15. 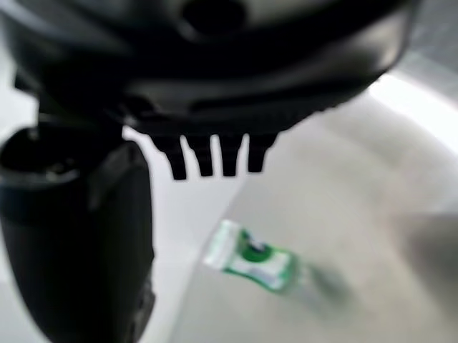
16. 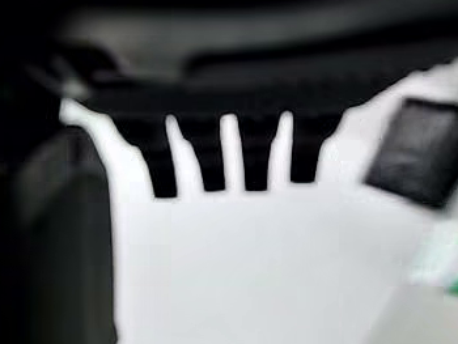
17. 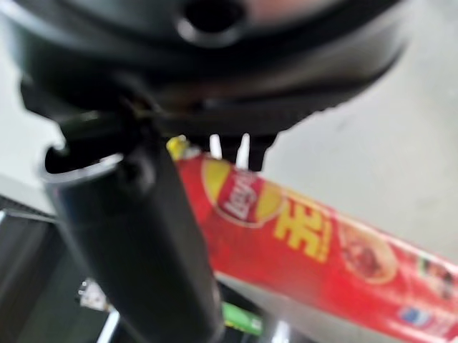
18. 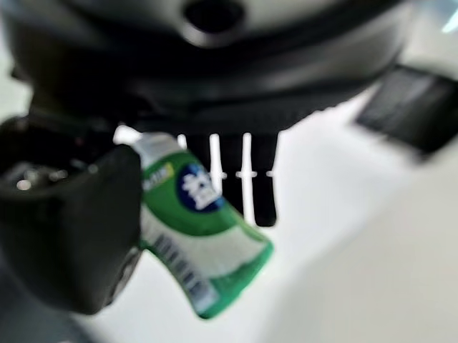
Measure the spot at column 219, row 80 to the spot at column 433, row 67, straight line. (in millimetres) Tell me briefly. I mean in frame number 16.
Around 35 mm, point to point.
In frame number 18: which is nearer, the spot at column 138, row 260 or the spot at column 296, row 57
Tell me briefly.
The spot at column 296, row 57 is closest.
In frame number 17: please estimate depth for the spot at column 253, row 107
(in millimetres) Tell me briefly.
Looks like 60 mm.
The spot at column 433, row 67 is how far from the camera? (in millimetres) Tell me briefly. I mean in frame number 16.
Depth: 64 mm.
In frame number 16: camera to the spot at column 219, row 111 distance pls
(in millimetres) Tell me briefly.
Approximately 76 mm.
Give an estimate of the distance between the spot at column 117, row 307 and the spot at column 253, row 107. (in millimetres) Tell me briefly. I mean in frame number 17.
About 70 mm.
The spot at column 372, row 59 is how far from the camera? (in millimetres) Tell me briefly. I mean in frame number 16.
It's about 62 mm away.
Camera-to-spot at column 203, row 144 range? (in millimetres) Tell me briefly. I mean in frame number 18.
Looks like 111 mm.
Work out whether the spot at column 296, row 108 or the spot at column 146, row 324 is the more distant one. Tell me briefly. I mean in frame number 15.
My answer is the spot at column 146, row 324.
